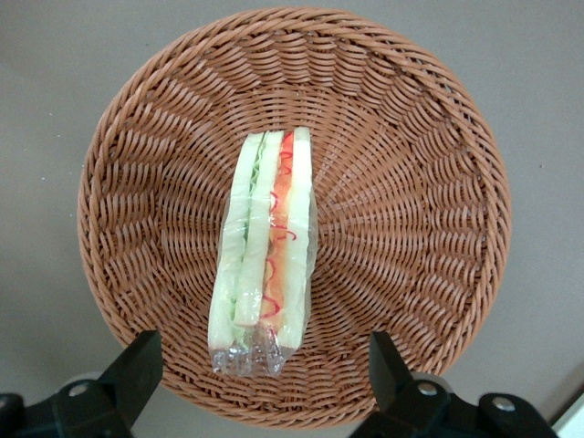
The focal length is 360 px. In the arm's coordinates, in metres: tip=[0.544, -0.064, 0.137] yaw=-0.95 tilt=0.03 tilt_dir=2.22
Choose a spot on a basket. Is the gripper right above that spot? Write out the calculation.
Basket: at (411, 165)
Spot straight below the gripper: (270, 325)
Gap right in the image ≈ 0.098 m
Gap up in the image ≈ 0.076 m
Image right, in the arm's axes = (cos(yaw), sin(yaw)) = (cos(-0.95), sin(-0.95)) = (0.582, -0.813)
Image up, in the arm's axes = (-sin(yaw), cos(yaw)) = (0.813, 0.582)
Move = gap right * image right + gap up * image up = 0.098 * (0.582, -0.813) + 0.076 * (0.813, 0.582) = (0.119, -0.035) m
Goal = tip + move = (0.544, -0.064) + (0.119, -0.035) = (0.663, -0.099) m
Length of the move = sqrt(0.119^2 + (-0.035)^2) = 0.124 m
Lined up (within 0.02 m)? 0.124 >= 0.02, so no
